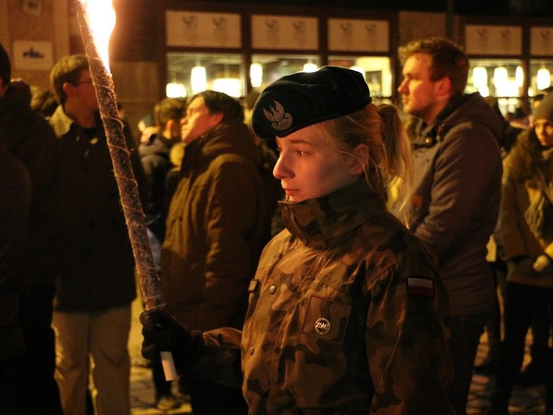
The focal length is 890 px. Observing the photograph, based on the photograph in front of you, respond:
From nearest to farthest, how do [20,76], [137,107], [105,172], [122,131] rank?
1. [122,131]
2. [105,172]
3. [20,76]
4. [137,107]

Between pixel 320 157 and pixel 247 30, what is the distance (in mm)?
12066

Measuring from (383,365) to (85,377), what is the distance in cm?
339

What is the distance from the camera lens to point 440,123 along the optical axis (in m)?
4.12

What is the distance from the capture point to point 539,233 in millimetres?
5581

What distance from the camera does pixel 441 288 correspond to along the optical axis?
2250 millimetres

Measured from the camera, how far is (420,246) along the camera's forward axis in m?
2.27

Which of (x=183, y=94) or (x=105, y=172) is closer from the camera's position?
(x=105, y=172)

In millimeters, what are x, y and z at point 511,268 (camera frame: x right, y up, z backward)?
(1468, -383, -5527)

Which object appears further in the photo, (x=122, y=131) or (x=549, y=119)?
(x=549, y=119)

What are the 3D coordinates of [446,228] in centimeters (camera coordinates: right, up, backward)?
(76, -9, -397)

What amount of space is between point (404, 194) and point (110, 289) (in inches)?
109

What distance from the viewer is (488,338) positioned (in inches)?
274

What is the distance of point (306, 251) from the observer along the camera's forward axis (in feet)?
7.95

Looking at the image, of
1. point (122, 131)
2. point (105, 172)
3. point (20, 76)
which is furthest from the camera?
point (20, 76)

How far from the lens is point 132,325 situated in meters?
8.81

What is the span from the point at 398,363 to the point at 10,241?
2.01m

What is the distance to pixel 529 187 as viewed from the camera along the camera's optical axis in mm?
5691

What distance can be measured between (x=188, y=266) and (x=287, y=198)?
7.14 feet

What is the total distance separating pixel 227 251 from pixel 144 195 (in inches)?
44.2

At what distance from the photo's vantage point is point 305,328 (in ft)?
7.50

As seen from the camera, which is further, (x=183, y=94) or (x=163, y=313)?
(x=183, y=94)

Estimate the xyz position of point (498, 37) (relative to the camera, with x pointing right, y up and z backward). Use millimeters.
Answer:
(4000, 3049, -15936)
